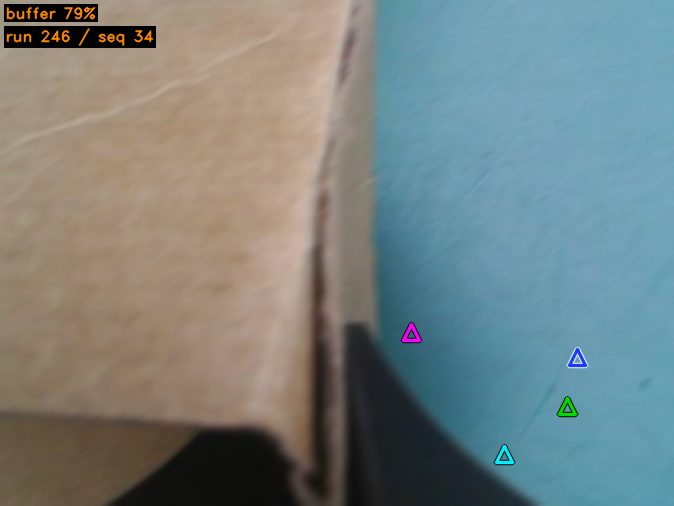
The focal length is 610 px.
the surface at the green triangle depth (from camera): 26.7 centimetres.
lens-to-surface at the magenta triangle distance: 27.8 centimetres.
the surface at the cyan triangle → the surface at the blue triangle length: 5.1 centimetres.
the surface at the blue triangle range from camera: 26.8 centimetres.
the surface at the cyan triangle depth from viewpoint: 26.9 centimetres.
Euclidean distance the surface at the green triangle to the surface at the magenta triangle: 7.0 centimetres.
